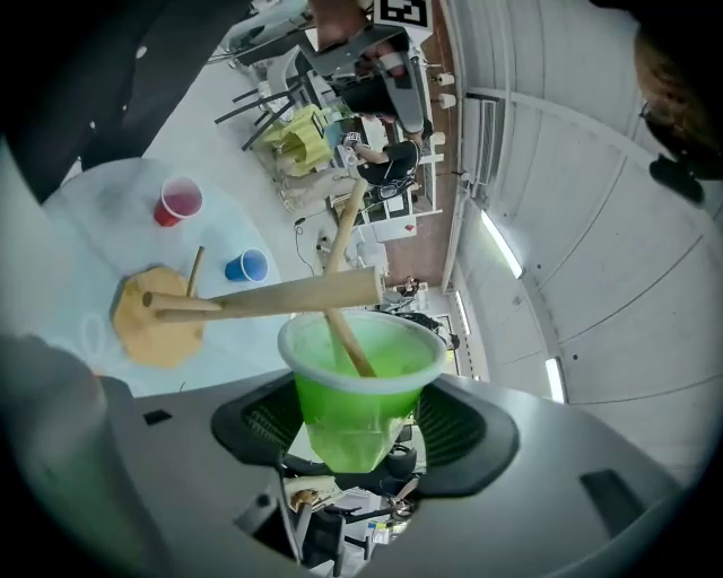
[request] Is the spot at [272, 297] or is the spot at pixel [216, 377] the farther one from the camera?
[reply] The spot at pixel [216, 377]
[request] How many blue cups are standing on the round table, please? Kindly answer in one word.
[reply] One
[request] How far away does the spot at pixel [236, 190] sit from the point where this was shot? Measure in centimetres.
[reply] Around 106.8 cm
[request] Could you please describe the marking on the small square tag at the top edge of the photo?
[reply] Black and white blocky pattern
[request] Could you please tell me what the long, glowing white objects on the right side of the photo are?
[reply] Fluorescent-style ceiling lights
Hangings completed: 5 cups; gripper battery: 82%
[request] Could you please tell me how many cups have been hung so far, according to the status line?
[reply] So far, 5 cups have been hung.
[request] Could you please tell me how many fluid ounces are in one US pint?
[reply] 16 fluid ounces
